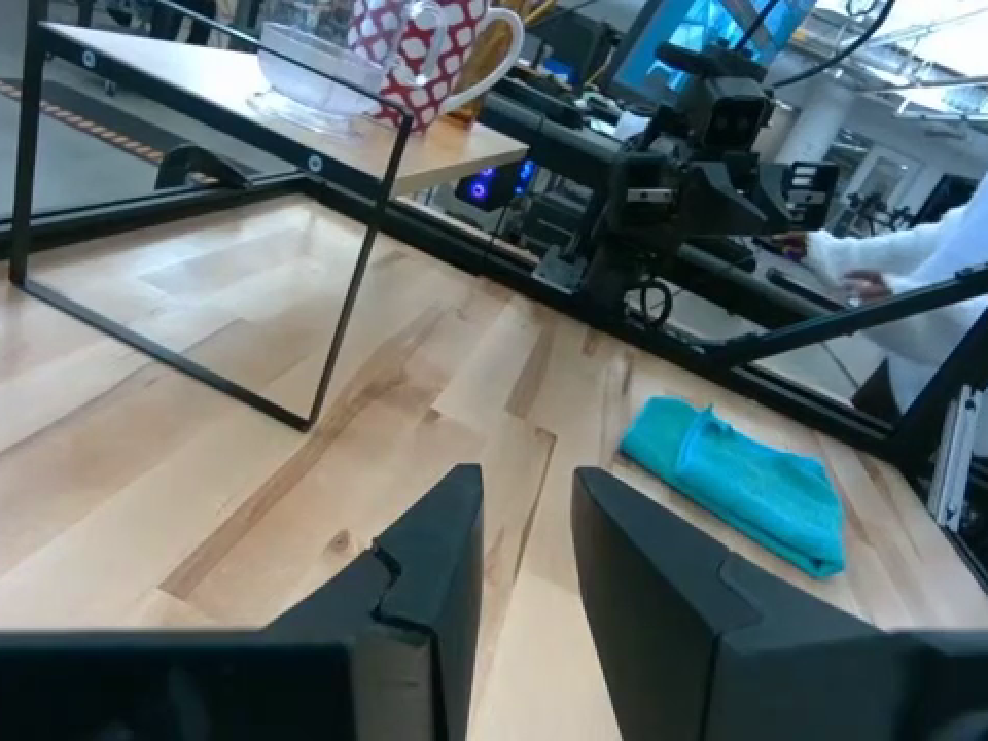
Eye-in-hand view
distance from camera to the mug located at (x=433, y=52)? 442mm
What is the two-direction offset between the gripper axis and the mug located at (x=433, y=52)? 35mm left; 108mm up
